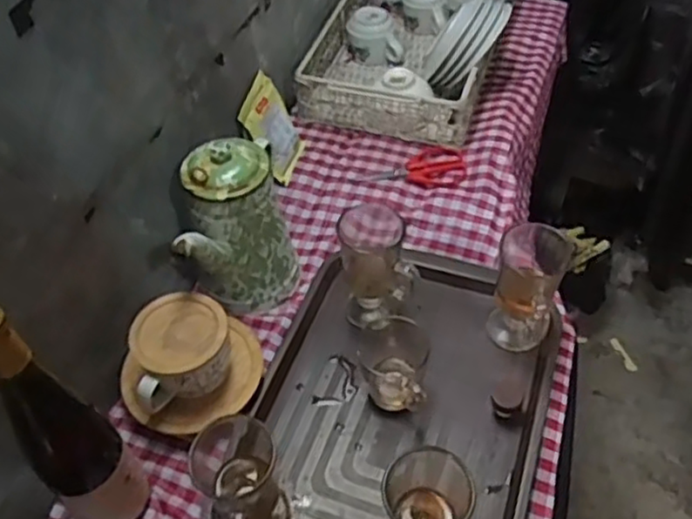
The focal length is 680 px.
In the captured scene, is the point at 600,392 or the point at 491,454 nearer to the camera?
the point at 491,454

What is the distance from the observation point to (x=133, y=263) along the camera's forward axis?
2.430ft

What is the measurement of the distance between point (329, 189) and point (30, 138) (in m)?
0.43

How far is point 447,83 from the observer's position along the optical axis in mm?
991

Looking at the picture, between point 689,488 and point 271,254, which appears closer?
point 271,254

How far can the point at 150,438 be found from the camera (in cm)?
72.8

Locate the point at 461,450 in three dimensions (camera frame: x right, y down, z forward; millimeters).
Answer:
(120, 199, 707)

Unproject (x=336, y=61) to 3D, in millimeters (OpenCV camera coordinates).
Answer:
(-14, -309, 1059)

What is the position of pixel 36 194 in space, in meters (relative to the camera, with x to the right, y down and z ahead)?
(-0.260, -0.055, 0.570)

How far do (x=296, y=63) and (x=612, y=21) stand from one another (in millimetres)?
594

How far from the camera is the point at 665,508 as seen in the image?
1.33 m

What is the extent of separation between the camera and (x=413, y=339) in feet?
2.57

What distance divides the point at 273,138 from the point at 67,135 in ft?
1.18

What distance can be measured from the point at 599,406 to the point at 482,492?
2.926 ft

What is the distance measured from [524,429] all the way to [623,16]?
0.83m

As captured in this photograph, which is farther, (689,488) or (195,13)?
(689,488)

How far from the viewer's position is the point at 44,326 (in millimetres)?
616

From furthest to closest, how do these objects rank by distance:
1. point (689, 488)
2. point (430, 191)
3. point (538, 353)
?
point (689, 488) → point (430, 191) → point (538, 353)

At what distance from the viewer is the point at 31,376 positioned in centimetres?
50.4

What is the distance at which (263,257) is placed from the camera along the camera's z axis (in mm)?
777

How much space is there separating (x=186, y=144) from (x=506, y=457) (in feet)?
1.58

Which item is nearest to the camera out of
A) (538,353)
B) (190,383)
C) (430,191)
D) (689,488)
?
(190,383)

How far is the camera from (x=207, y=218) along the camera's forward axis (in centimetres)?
72.8
